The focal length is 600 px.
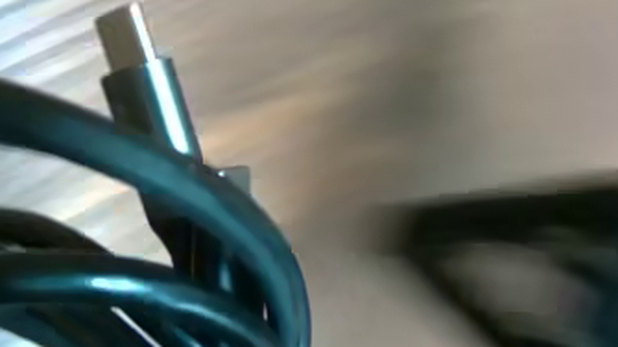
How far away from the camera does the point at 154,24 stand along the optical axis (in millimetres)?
173

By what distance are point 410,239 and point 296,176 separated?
0.051m

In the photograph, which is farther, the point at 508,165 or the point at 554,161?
the point at 554,161

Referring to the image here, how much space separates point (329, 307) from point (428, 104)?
0.097m

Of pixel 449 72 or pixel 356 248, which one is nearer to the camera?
pixel 356 248

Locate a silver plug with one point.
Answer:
(144, 74)

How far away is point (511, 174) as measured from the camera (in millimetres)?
325

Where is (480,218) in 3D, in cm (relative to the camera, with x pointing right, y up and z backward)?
(4.8, -1.3, -17.4)

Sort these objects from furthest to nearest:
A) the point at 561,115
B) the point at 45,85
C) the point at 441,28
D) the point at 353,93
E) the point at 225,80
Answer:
the point at 561,115
the point at 441,28
the point at 353,93
the point at 225,80
the point at 45,85

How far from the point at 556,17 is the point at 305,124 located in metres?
0.178

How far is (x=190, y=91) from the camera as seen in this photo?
0.607ft

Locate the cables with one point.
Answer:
(133, 290)

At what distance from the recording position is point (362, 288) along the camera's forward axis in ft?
0.847

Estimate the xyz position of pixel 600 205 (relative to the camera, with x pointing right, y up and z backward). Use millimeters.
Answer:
(70, -8, -150)

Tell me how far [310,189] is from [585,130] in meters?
0.223

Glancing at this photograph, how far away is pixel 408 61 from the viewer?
0.252 metres

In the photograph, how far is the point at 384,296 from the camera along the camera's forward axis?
0.269 m

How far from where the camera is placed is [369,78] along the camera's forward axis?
23.8cm

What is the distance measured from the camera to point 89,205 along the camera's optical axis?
16.7cm
